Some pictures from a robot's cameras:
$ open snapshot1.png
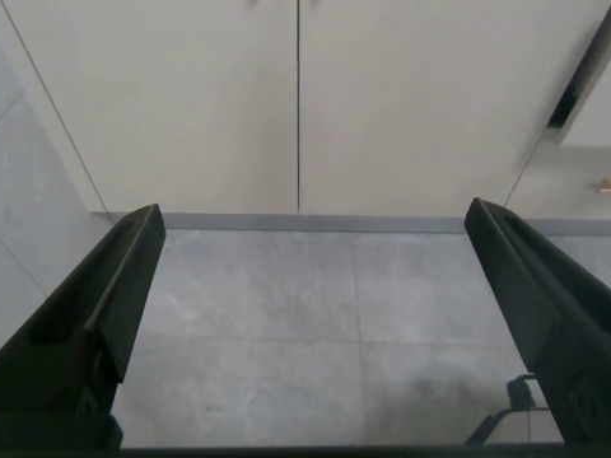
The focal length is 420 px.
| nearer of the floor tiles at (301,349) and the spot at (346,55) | The spot at (346,55) |
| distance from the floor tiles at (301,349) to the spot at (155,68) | 57.4 cm |
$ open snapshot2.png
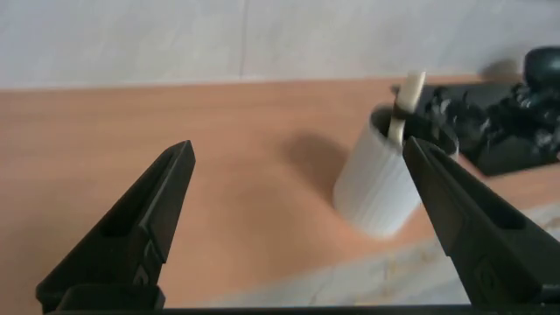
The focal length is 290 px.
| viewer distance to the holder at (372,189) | 47.9 cm |
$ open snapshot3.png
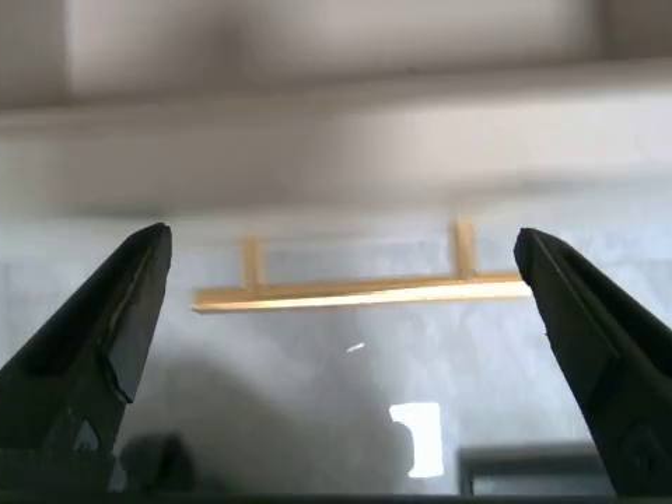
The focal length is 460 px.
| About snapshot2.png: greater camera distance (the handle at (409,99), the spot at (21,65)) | The spot at (21,65) |
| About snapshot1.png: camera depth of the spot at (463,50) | 62.1 cm |
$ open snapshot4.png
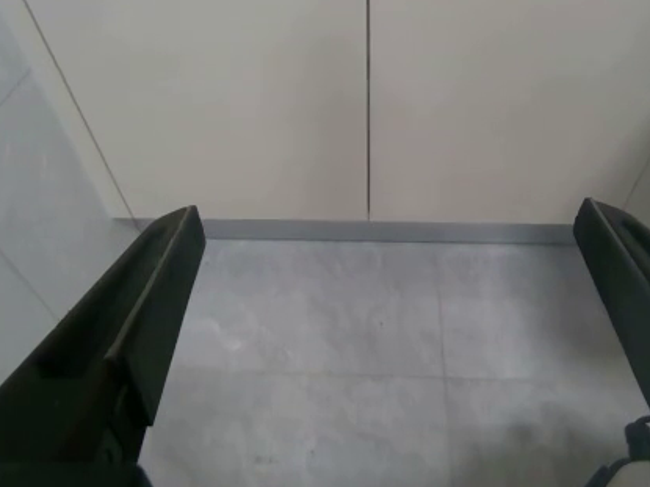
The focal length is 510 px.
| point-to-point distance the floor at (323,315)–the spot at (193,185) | 31.7 cm |
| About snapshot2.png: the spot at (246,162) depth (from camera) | 61.8 cm |
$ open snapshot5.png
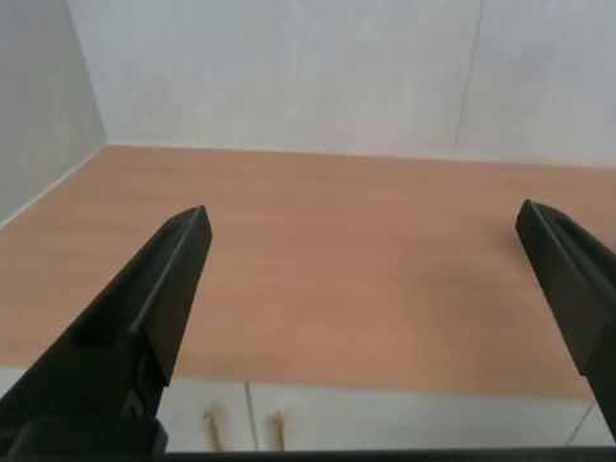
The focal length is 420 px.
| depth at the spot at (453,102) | 85.6 cm |
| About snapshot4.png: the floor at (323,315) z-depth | 91.7 cm |
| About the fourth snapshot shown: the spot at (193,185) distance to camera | 85.7 cm |
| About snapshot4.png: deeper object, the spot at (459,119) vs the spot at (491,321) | The spot at (491,321) |
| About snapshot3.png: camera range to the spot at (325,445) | 26.9 cm |
